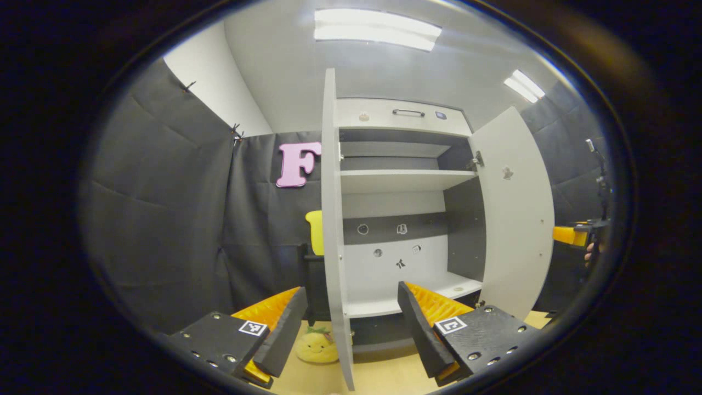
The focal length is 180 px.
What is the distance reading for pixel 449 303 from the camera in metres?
0.09

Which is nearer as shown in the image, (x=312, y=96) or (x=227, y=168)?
(x=227, y=168)

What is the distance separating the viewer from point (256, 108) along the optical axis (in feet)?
3.91

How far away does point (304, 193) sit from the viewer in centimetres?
63.2

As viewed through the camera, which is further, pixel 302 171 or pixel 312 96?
pixel 312 96

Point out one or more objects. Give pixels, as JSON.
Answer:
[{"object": "yellow plush toy", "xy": [316, 346]}, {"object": "shoe cabinet", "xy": [403, 219]}]

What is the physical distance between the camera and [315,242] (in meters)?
0.57

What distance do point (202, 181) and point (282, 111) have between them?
123.3 cm

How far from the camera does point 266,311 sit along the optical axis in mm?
85

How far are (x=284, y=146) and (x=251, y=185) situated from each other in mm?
239

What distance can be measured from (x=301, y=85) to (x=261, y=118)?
504mm

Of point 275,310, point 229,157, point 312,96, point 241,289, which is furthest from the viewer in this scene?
point 312,96

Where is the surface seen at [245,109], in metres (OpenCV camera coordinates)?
(-0.821, -0.798, 1.014)

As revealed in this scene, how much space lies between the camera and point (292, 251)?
0.55 m

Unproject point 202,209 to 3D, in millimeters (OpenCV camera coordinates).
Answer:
(-498, 37, 431)

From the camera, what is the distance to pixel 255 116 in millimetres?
1181

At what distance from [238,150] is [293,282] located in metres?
0.65

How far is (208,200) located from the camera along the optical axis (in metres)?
0.47
